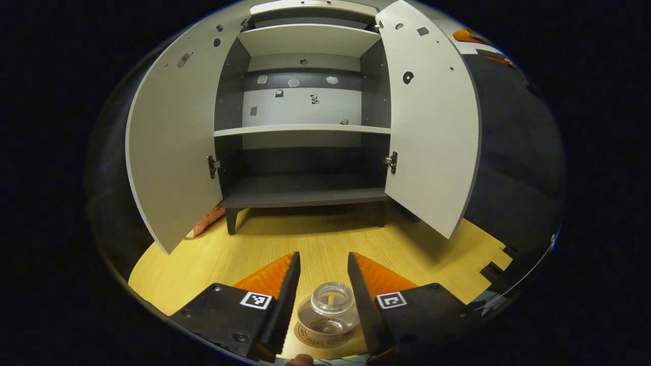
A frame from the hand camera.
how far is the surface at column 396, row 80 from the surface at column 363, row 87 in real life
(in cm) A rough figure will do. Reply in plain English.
About 26 centimetres.
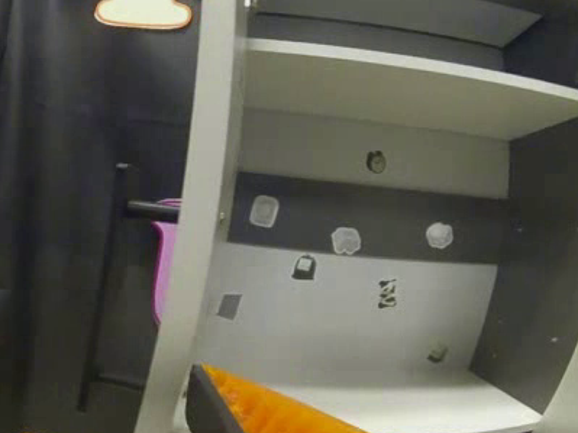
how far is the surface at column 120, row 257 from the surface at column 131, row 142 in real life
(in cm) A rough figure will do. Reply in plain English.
About 22 centimetres.
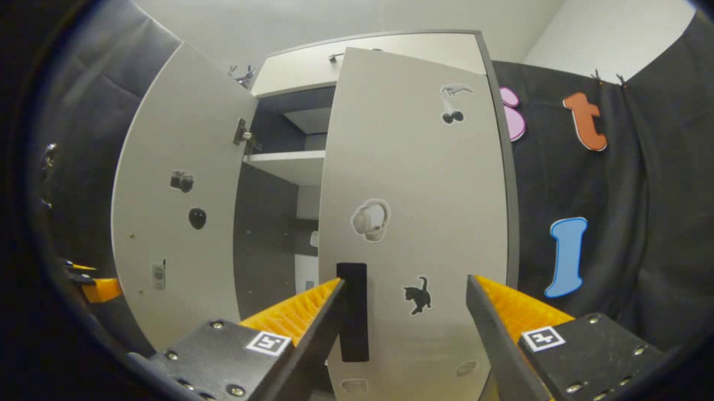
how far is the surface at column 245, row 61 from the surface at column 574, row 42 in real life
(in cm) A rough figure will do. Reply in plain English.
About 252 centimetres.
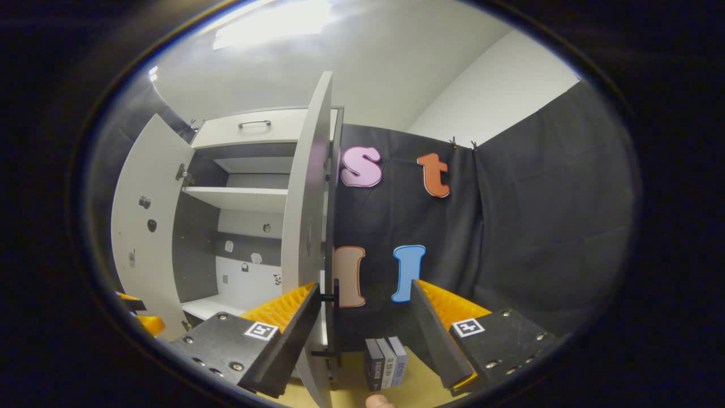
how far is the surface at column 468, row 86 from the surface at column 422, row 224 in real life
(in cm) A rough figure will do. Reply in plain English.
About 132 centimetres.
